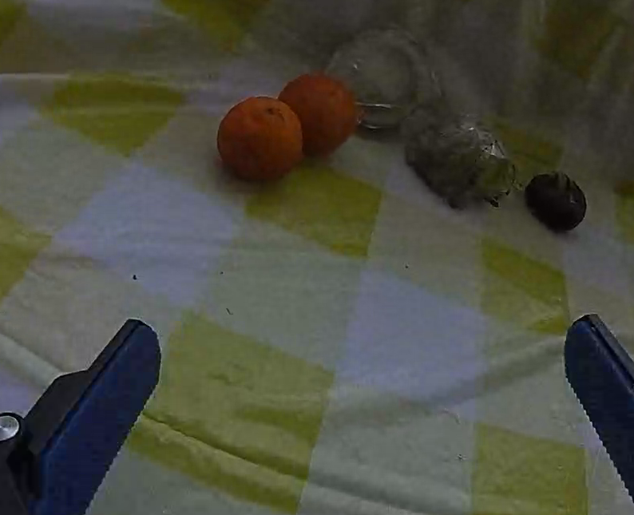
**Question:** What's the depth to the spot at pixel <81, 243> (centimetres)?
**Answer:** Approximately 16.9 cm.

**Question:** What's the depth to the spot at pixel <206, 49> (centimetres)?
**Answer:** Approximately 26.4 cm.

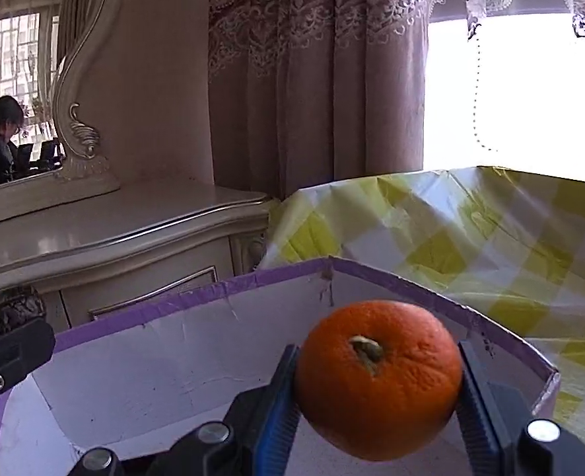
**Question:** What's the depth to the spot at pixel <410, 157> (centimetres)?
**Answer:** Approximately 54.0 cm.

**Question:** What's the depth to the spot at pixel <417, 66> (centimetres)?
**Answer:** Approximately 50.8 cm.

